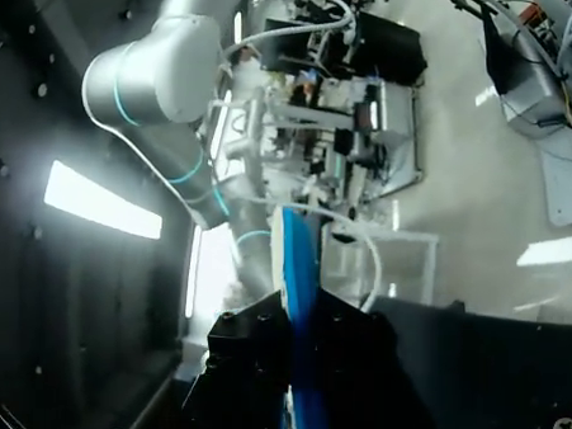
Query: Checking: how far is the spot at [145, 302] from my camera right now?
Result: 407 cm or so.
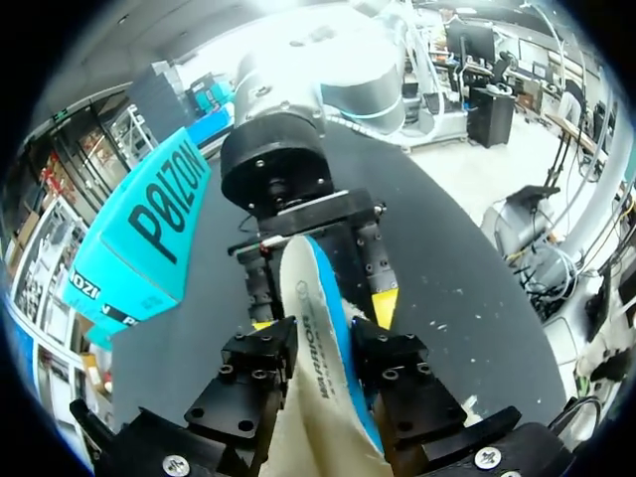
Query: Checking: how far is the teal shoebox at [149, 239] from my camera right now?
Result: 21 cm or so.
